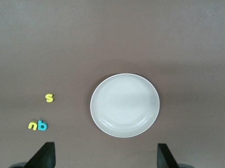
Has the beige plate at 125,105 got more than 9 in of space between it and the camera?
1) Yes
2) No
1)
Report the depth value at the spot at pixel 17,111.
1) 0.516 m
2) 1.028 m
1)
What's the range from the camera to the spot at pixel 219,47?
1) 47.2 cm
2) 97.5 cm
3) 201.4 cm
1)
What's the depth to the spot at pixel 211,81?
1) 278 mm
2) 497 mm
2)
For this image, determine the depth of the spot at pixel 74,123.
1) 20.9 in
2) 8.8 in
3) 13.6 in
1)
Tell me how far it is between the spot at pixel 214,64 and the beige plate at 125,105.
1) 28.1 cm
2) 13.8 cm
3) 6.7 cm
1)
